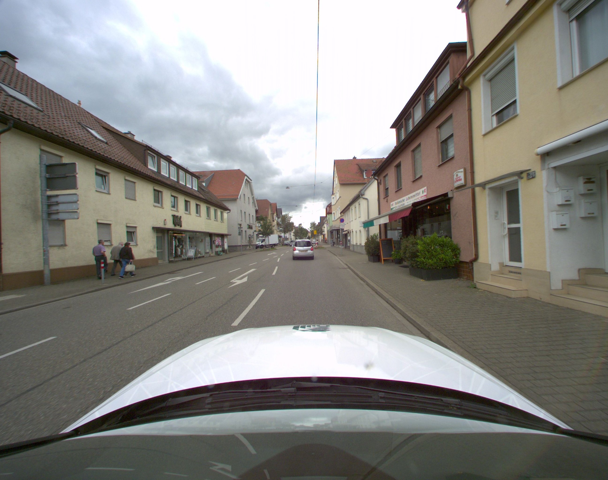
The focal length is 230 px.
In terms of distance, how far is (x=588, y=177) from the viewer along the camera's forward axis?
4.25 meters

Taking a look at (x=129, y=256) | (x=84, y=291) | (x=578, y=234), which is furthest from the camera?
(x=129, y=256)

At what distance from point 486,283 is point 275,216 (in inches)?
2735

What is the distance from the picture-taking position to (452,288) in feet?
19.2

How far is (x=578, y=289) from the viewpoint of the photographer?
162 inches

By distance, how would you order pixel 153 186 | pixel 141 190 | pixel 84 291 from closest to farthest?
pixel 84 291 → pixel 141 190 → pixel 153 186

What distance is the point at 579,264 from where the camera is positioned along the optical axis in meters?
4.35

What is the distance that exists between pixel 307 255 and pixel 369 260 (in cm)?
467

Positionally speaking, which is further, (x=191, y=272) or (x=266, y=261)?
(x=266, y=261)

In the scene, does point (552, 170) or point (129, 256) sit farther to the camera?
point (129, 256)

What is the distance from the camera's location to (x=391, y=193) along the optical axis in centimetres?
1283

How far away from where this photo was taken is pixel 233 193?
34593mm

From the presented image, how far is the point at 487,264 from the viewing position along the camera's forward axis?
589cm

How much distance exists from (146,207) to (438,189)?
1684 centimetres

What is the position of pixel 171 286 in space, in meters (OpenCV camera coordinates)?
(-5.03, 1.74, 8.37)

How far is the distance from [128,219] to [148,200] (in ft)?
7.40

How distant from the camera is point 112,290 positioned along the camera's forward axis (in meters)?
8.12

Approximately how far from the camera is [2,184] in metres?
7.92

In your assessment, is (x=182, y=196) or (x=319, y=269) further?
(x=182, y=196)

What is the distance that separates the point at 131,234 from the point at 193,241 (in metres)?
9.09

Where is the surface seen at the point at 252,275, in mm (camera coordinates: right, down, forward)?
(-2415, 1595, 9922)

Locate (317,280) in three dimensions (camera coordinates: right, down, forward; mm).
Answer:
(352, 1547, 8570)

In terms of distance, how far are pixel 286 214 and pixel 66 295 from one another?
54.9m
